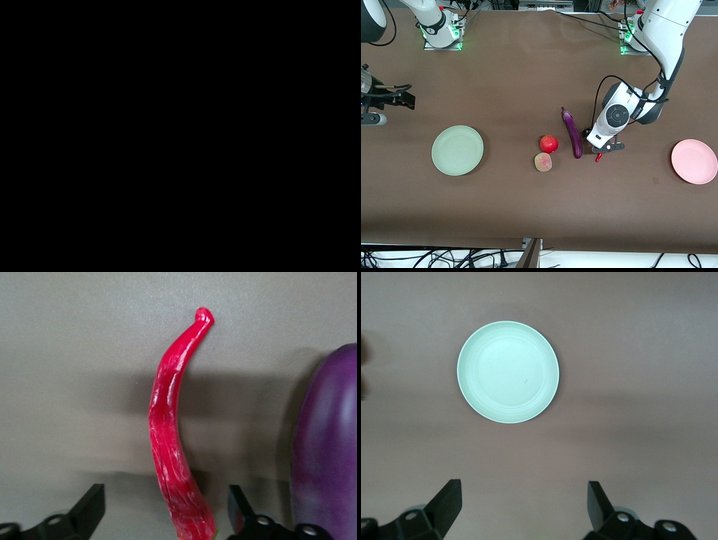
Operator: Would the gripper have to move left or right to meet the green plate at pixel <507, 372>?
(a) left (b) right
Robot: a
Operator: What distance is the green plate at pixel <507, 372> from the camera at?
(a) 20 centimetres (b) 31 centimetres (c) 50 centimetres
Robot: c
